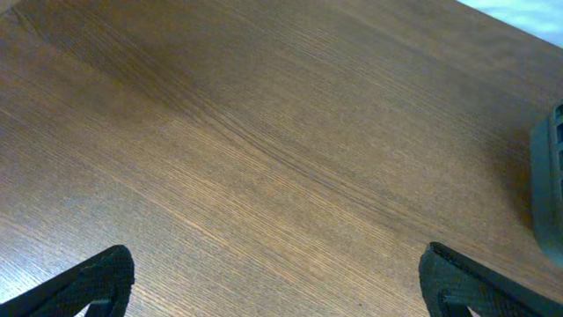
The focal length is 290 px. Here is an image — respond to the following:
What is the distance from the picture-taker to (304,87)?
1.236 feet

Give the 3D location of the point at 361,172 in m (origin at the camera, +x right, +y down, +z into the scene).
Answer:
(0.094, 0.015, 0.339)

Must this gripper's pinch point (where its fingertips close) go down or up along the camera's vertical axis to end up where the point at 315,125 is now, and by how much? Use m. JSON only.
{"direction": "up", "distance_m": 0.076}

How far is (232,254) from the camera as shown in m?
0.289

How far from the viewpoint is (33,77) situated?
339 millimetres

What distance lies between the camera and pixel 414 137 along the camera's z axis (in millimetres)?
366

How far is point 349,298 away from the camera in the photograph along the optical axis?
0.284m

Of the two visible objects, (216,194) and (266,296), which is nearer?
(266,296)

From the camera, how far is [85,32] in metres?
0.372

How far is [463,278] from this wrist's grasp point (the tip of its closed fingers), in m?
0.053

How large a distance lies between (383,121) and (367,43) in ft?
0.435

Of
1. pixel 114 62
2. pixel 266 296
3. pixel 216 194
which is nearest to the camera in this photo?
pixel 266 296

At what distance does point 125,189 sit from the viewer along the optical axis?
30.1 centimetres

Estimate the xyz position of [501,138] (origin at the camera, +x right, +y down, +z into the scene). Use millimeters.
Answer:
(297, -28, 381)

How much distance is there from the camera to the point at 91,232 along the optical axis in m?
0.281

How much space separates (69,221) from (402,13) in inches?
20.91

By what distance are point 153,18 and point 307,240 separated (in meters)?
0.362

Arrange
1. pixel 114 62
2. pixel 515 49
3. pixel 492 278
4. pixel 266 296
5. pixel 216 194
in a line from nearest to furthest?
1. pixel 492 278
2. pixel 266 296
3. pixel 216 194
4. pixel 114 62
5. pixel 515 49

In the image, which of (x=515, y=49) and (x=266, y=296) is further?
(x=515, y=49)

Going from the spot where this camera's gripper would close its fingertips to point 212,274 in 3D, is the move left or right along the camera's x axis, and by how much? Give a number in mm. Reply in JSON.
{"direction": "left", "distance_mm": 67}

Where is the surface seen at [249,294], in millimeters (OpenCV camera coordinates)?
(-32, 131, 276)

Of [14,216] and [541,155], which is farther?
[541,155]

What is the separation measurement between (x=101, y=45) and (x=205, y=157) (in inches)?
8.33

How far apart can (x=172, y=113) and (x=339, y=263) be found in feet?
0.838

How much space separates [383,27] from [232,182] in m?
0.334

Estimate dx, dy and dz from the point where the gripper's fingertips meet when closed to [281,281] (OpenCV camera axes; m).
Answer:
(0.000, 0.087, 0.189)

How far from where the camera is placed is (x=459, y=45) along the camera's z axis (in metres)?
0.441
